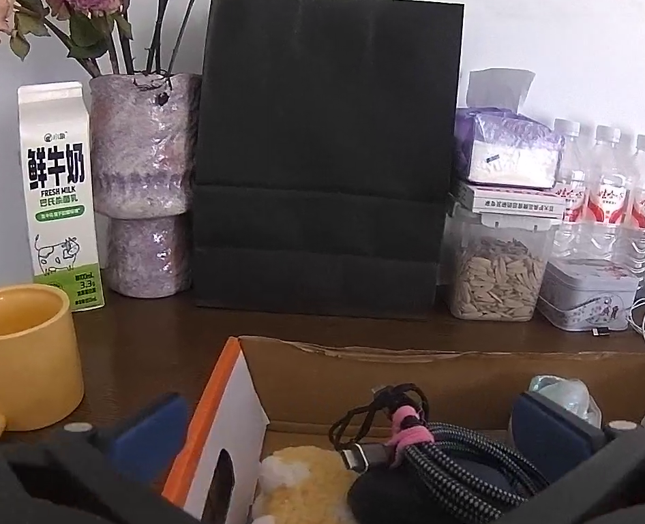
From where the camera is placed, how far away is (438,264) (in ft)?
1.687

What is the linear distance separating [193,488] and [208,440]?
33mm

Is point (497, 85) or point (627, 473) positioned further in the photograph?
point (497, 85)

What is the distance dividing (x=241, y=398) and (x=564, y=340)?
14.43 inches

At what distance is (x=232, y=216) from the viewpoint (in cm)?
51.3

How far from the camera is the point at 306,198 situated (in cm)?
50.4

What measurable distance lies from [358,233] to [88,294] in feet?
0.950

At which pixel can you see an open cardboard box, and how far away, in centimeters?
[423, 361], 31.8 centimeters

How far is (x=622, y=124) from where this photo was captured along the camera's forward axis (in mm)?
575

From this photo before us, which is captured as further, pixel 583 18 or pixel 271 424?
pixel 583 18

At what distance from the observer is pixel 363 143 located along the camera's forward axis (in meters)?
0.487

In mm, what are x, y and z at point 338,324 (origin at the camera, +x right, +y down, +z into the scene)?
(16, 63, 520)

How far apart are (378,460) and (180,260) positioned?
0.407 meters

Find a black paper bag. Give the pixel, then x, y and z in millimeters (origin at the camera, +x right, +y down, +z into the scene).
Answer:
(327, 143), at (4, -116, 490)

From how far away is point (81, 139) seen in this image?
45.2 cm

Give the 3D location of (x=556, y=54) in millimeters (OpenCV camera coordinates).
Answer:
(290, -263, 553)

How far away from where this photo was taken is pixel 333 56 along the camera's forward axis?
0.469 meters

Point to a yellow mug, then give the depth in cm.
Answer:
(13, 354), 28.6 cm

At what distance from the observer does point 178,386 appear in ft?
1.269

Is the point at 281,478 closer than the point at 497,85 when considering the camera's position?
Yes

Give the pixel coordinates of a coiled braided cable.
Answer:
(442, 456)
